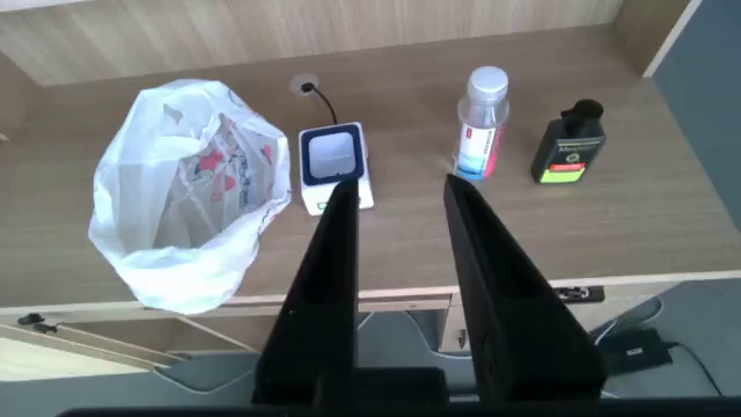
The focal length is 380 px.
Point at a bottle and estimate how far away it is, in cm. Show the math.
Position in the image: (482, 104)
Edges: (461, 122), (505, 123)
Apparent size = sqrt((505 - 461)^2 + (123 - 122)^2) = 44 px
Physical size: about 4.9 cm
Depth = focal length * physical size / apparent size = 380 * 4.9 / 44 = 42.3 cm
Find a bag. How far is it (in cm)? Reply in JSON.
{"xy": [191, 181], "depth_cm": 61.1}
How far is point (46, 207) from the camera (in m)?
0.628
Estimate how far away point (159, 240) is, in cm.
55.8
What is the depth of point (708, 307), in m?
1.226
